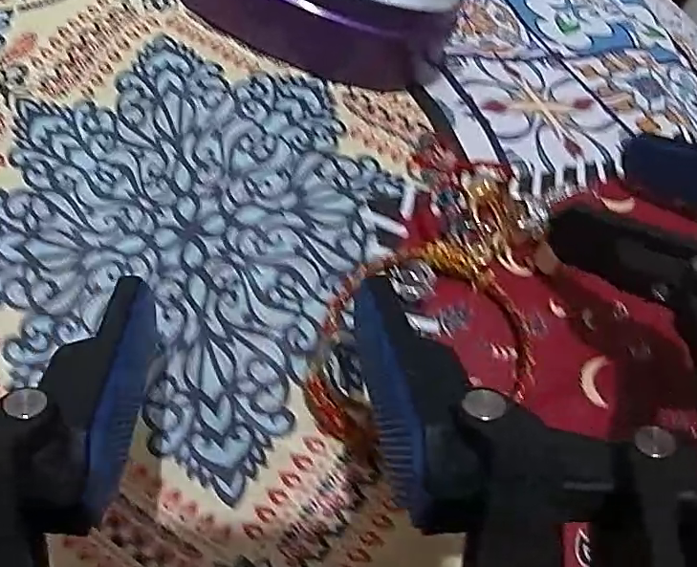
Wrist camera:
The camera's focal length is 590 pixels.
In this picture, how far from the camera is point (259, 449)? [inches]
approximately 5 in
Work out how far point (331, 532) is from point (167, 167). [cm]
approximately 11 cm
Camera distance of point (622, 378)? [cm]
approximately 15 cm
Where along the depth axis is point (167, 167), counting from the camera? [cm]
approximately 17 cm
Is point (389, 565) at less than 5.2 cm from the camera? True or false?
false
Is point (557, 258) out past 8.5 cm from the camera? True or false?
true
